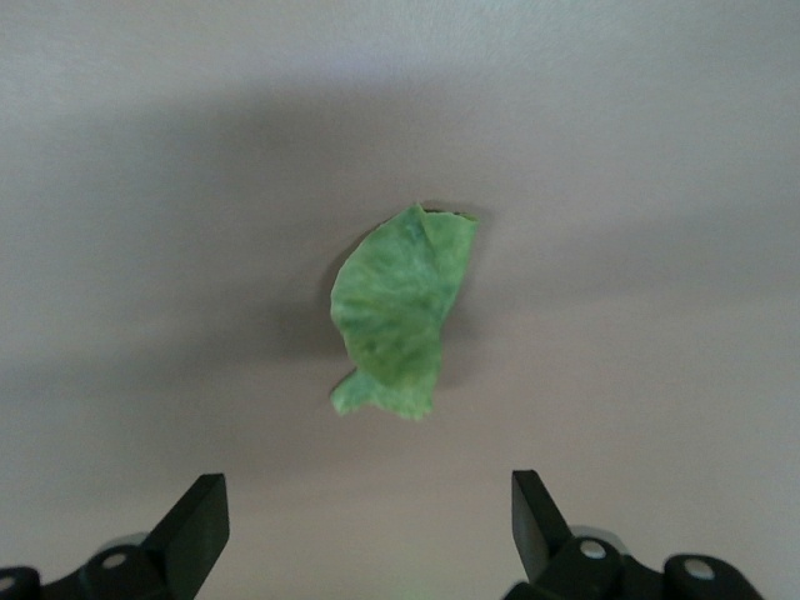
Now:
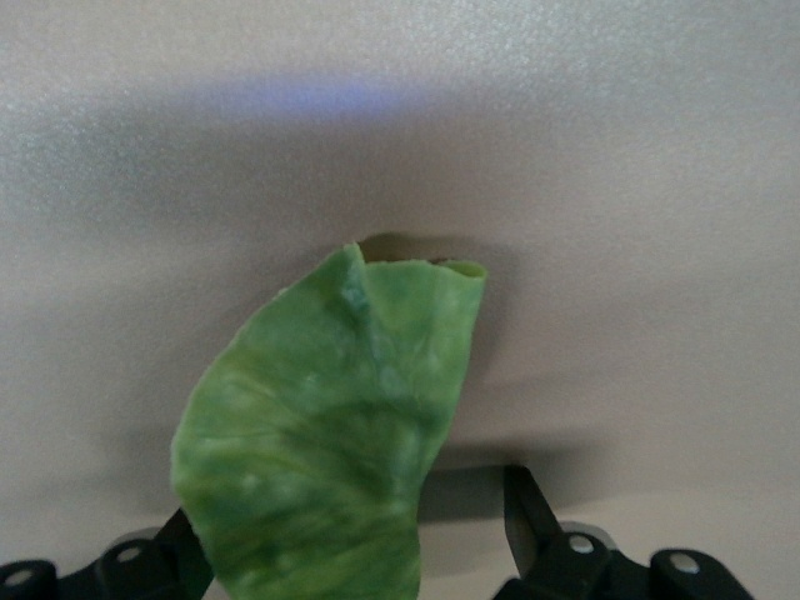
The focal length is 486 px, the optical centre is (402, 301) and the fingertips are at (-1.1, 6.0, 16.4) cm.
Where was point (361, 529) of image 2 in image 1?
[413, 338]
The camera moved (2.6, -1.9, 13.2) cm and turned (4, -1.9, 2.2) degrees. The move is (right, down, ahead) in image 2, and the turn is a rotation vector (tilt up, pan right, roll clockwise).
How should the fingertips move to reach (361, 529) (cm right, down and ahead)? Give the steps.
Match in image 1: (413, 338)
Lens distortion: small
Corrected for the turn = (413, 338) rotated by (-4, 1.9, -2.2) degrees = (431, 372)
Shift in y = 372 - 529 = -157 px
Pixels from centre = 372 - 301 = 71 px
Depth = (focal length * move down - pixels from centre * move ahead) / shift = (486 * (-1.9) - 71 * 13.2) / (-157) = (-923.4 - 937.2) / (-157) = -1860.6 / (-157) = 11.9 cm
Right of the camera = (x - centre x) * depth / focal length = (361 - 402) * 11.9 / 486 = -1.0 cm
Down from the camera = (y - centre y) * depth / focal length = (529 - 301) * 11.9 / 486 = 5.6 cm
From the fingertips = (right, down, depth) - fingertips = (-1.0, 5.6, 11.9) - (-1.1, 6.0, 16.4) = (0.1, -0.4, -4.5) cm
Between the fingers? maybe
